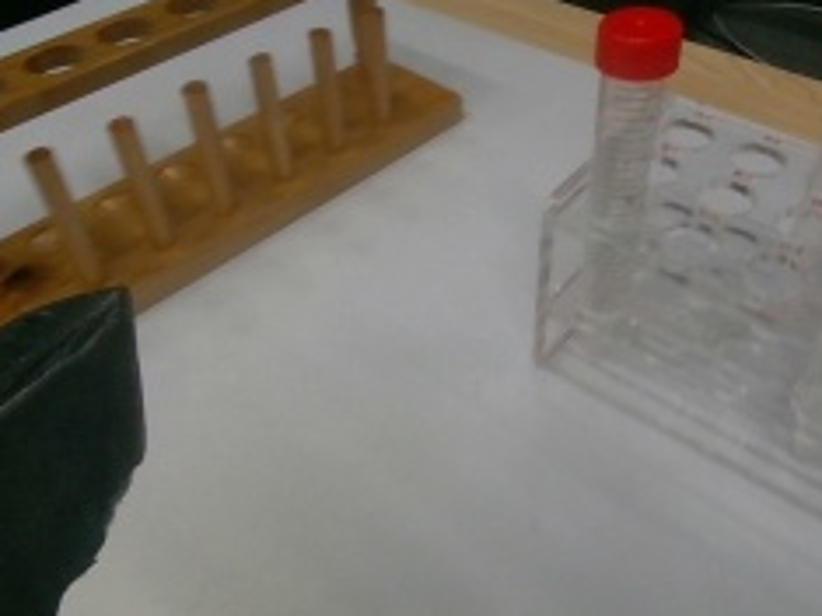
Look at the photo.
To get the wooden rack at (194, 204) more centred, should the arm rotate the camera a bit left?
Yes.
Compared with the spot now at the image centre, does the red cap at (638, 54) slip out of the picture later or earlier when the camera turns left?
Earlier.
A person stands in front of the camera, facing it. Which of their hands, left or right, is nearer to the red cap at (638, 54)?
Left.
